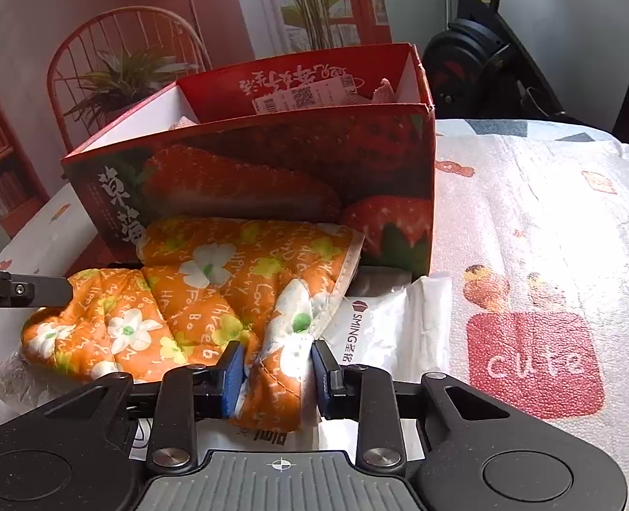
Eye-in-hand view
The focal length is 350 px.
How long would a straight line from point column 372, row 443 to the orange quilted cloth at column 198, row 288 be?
Just about 15.7 centimeters.
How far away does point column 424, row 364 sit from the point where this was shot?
Depth: 20.6 centimeters.
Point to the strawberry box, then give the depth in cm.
column 256, row 173, 23.0 centimeters
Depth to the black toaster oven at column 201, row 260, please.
I'd need a view that shows the black toaster oven, and this one doesn't.
